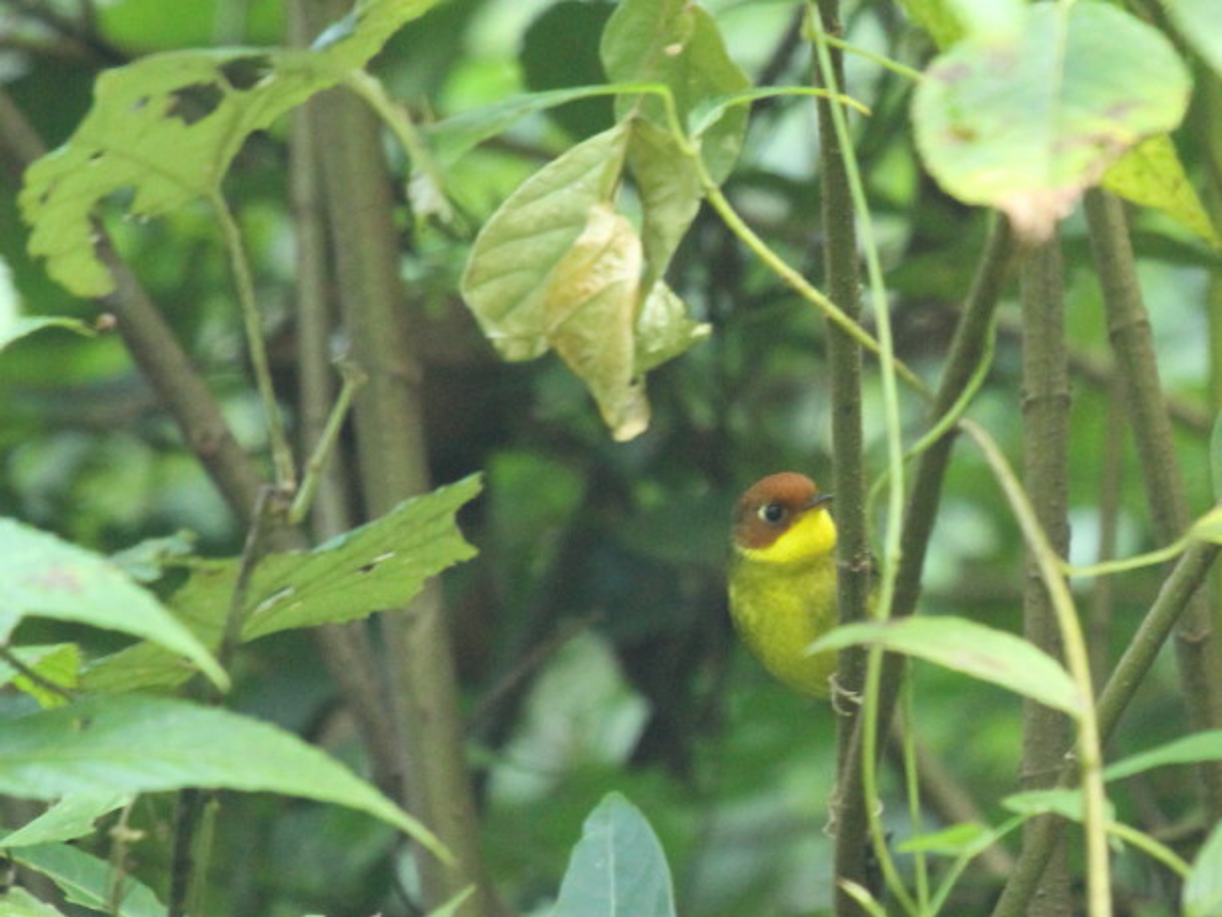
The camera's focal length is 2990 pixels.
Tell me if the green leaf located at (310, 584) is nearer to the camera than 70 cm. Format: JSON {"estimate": false}
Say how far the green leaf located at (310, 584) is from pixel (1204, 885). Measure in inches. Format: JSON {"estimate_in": 13.0}
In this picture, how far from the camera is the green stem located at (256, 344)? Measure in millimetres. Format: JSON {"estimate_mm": 947}
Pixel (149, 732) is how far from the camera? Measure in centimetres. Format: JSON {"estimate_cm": 83.7}
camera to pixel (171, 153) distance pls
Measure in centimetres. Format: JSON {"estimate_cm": 96.6}
